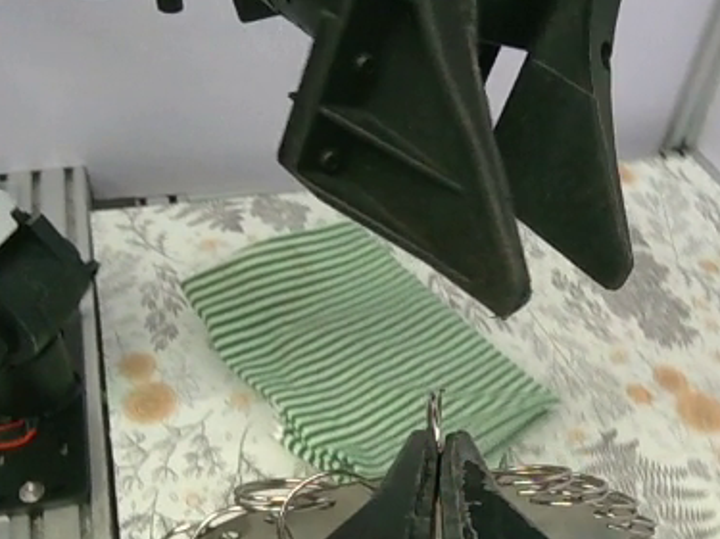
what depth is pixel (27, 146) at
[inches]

I'd estimate 30.9 in.

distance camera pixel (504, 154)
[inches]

Close to 10.9 in.

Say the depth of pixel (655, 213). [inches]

Pixel (655, 213) sits about 32.7 in away.

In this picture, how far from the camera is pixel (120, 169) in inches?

It's roughly 32.5 in from the lens.

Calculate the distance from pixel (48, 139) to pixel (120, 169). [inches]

My estimate is 2.8 in.

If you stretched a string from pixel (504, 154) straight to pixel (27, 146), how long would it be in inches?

approx 25.1 in

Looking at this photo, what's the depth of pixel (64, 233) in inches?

28.7 in or so.

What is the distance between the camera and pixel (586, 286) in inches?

28.4 in, roughly.

